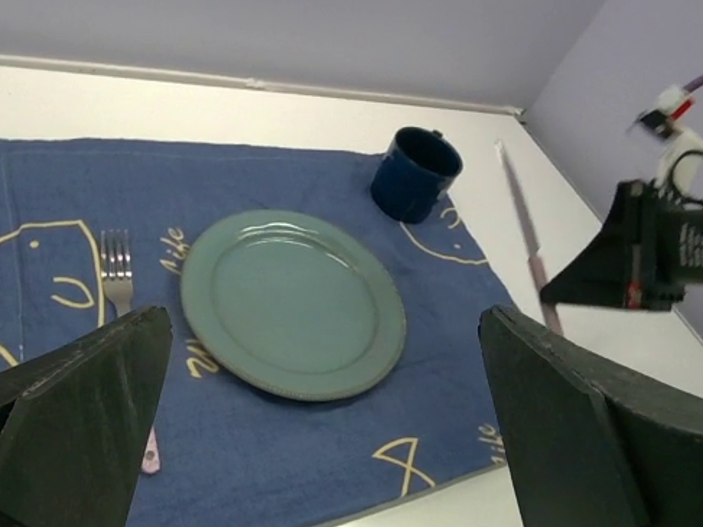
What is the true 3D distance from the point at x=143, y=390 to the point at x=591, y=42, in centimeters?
102 cm
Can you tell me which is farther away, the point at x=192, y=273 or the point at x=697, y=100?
The point at x=697, y=100
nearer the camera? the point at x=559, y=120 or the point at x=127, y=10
The point at x=127, y=10
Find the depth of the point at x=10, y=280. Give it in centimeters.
44 cm
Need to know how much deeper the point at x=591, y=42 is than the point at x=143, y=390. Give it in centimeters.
81 cm
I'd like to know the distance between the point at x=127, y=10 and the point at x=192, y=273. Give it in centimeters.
36 cm
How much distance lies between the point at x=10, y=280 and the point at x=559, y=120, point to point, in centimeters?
90 cm
